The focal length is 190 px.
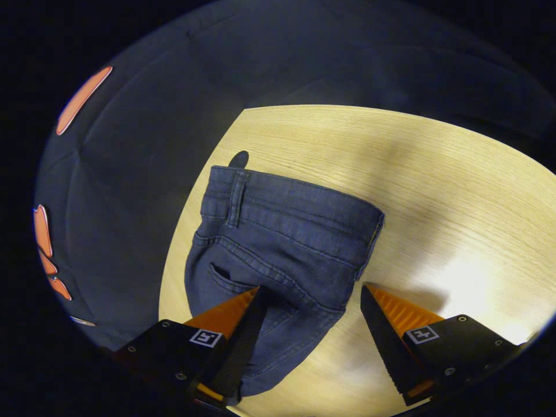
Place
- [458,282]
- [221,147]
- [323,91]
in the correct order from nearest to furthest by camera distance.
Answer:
[458,282]
[221,147]
[323,91]

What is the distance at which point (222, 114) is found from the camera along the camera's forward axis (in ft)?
1.167

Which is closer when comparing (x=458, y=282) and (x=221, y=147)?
(x=458, y=282)

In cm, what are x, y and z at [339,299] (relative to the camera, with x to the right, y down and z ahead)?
(4.9, 8.8, 13.4)

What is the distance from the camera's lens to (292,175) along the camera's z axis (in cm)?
22.4

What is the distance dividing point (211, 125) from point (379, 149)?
0.346 m

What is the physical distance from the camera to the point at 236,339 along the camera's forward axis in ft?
0.250

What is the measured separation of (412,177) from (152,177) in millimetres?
431

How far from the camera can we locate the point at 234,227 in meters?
0.229

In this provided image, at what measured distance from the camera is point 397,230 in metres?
0.134

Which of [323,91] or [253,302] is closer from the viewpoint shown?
[253,302]

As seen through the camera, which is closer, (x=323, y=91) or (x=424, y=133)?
(x=424, y=133)

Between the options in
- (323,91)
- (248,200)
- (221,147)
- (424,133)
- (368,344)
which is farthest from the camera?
(323,91)

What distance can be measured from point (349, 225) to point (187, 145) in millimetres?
363

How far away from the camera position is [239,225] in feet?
0.739

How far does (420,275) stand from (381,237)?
0.052 m

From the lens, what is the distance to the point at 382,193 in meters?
0.152

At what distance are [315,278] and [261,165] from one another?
7.60 inches

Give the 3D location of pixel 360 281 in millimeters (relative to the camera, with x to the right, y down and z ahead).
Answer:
(69, 73, 139)

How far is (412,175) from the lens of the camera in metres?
0.137

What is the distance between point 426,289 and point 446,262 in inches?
1.21

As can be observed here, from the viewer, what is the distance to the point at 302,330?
13.9cm

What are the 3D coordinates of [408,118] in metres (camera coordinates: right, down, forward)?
(0.144, -0.122, 0.152)
